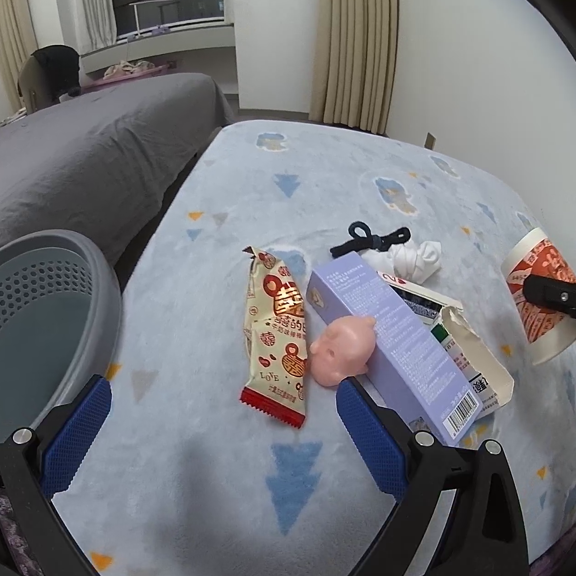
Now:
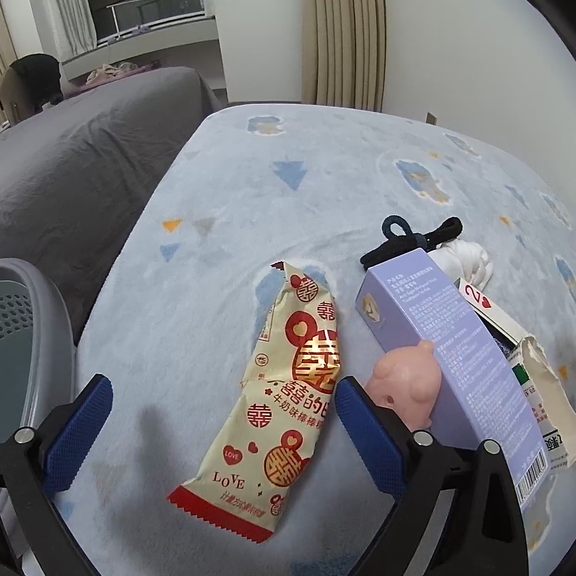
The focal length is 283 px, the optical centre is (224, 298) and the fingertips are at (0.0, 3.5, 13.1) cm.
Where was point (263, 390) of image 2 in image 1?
[264, 323]
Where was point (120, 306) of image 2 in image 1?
[157, 268]
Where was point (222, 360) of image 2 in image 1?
[229, 304]
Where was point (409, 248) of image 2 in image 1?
[363, 247]
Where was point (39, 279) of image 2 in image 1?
[92, 245]
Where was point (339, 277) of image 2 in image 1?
[313, 259]
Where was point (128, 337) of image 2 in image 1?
[163, 288]
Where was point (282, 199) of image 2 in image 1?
[278, 203]
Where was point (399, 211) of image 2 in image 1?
[367, 218]
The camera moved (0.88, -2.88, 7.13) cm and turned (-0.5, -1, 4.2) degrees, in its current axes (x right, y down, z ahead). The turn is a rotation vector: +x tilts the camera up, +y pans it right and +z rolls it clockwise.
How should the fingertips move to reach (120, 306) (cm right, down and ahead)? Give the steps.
Same point in image 1: (157, 268)
Lens distortion: small
Corrected for the turn = (157, 268) rotated by (0.5, 1, -4.2) degrees = (160, 270)
Parallax in x = 160 - 120 = 40 px
Pixels from centre = 160 - 224 = -64 px
Depth = (focal length × move right - pixels from centre × move ahead) / parallax = (283 × 0.88 - (-64) × 7.13) / 40 = (249.04 - (-456.32)) / 40 = 705.36 / 40 = 17.6 cm
Right of the camera ≈ -6.8 cm
Down from the camera ≈ 0.5 cm
From the fingertips = (right, down, depth) - fingertips = (-6.8, 0.5, 17.6) - (0.0, 3.5, 13.1) = (-6.8, -3.0, 4.5) cm
Is that point where the fingertips would close? no
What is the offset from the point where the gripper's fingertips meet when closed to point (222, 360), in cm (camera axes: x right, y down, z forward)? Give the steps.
Same point in image 1: (229, 304)
Lens distortion: small
Corrected for the turn = (229, 304) rotated by (0.5, 1, -4.2) degrees = (234, 301)
Parallax in y = 301 - 360 = -59 px
Pixels from centre = 301 - 298 = 3 px
Depth = (focal length × move down - pixels from centre × move ahead) / parallax = (283 × (-2.88) - 3 × 7.13) / (-59) = (-815.04 - 21.39) / (-59) = -836.43 / (-59) = 14.2 cm
Right of the camera = (x - centre x) × depth / focal length = (222 - 224) × 14.2 / 283 = -0.1 cm
Down from the camera = (y - centre y) × depth / focal length = (360 - 298) × 14.2 / 283 = 3.1 cm
From the fingertips = (right, down, depth) - fingertips = (-0.1, 3.1, 14.2) - (0.0, 3.5, 13.1) = (-0.1, -0.4, 1.1) cm
Is that point where the fingertips would close? maybe
